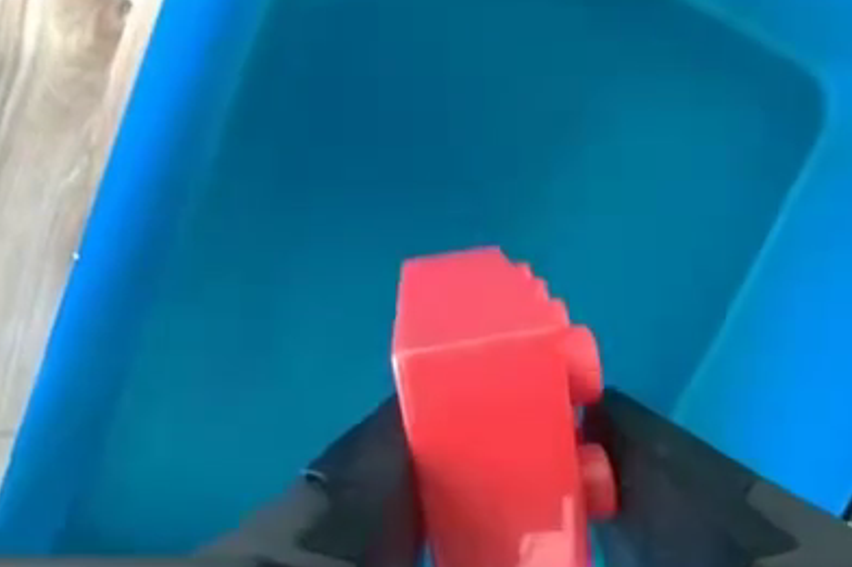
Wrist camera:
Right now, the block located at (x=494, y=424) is 2.7 cm from the gripper tips.
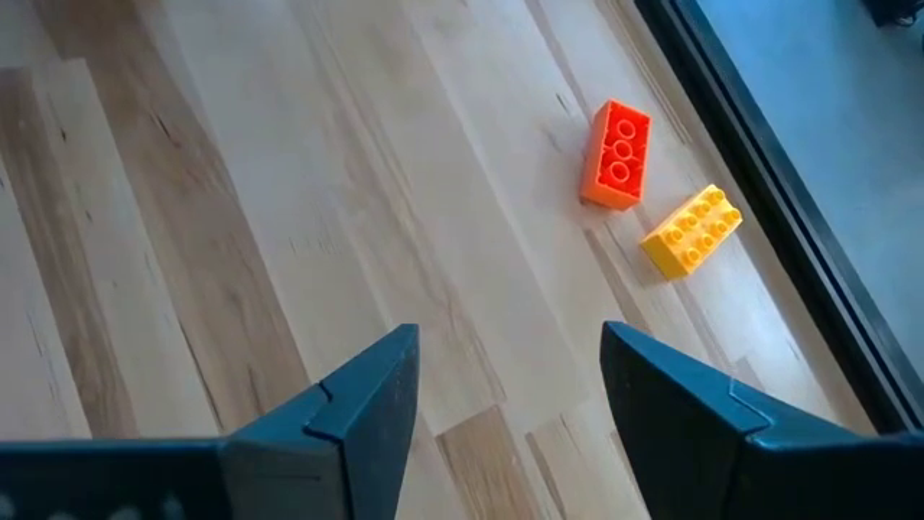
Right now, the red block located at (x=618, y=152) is 23.2 cm from the gripper tips.
